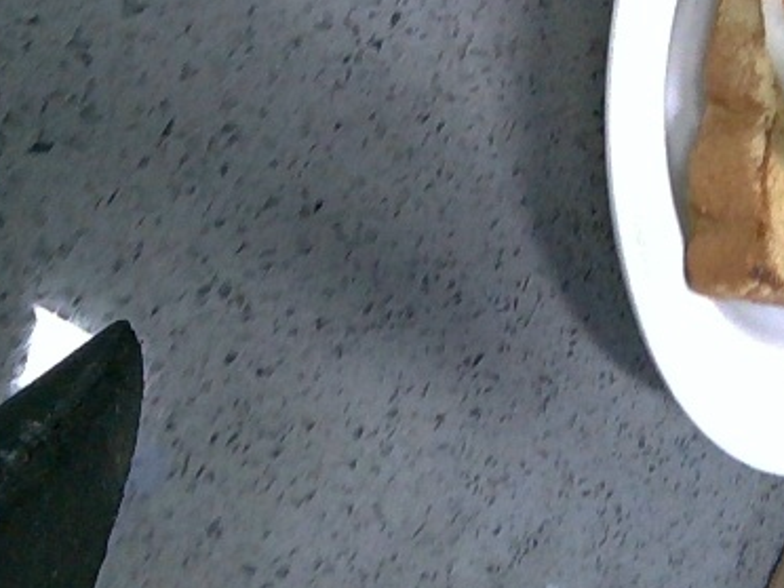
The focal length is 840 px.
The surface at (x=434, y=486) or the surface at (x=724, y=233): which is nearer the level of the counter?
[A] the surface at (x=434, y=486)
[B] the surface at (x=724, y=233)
A
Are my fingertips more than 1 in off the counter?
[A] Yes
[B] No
A
